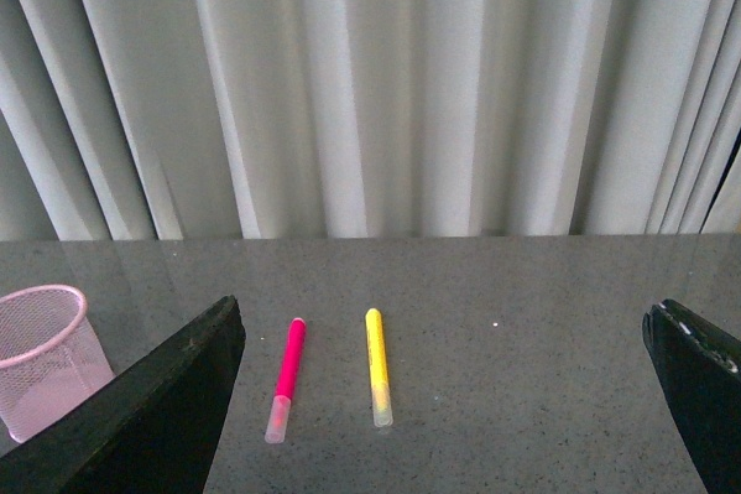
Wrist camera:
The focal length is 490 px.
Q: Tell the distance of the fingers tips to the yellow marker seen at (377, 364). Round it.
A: 38 centimeters
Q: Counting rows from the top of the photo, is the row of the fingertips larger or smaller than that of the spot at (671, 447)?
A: smaller
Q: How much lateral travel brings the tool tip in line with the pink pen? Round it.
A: left 11 centimeters
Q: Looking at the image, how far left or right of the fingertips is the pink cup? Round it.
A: left 26 centimeters
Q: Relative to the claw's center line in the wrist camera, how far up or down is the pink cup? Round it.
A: down 22 centimeters
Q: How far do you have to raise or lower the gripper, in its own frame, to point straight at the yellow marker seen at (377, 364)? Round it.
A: down 29 centimeters
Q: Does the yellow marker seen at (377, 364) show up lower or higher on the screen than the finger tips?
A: lower
